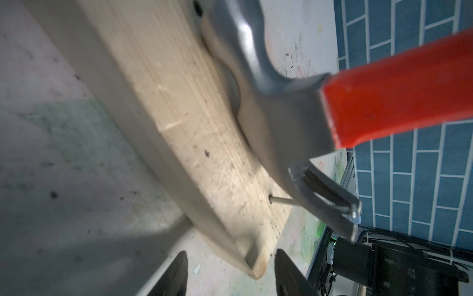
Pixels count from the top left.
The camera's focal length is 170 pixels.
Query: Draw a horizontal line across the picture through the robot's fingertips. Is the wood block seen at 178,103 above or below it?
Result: above
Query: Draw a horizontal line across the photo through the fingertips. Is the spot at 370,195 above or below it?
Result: above
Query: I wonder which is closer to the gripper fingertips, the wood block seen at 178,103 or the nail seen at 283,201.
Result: nail
